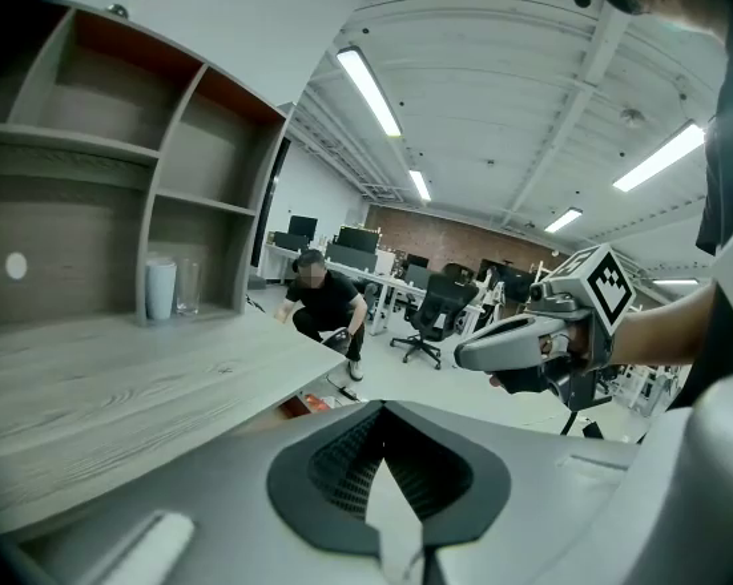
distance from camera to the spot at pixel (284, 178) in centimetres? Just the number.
338
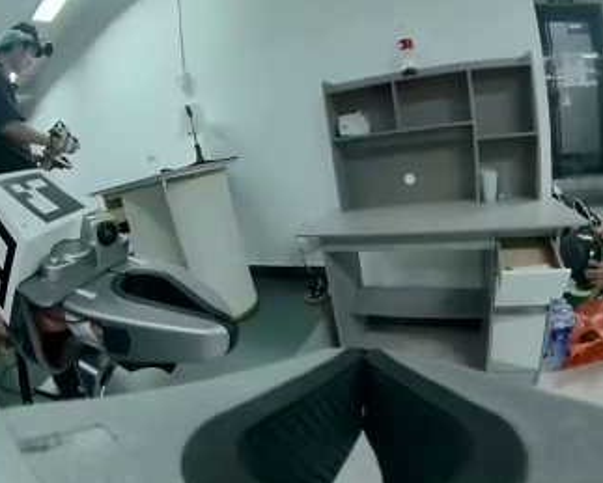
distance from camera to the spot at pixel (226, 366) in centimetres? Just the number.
111
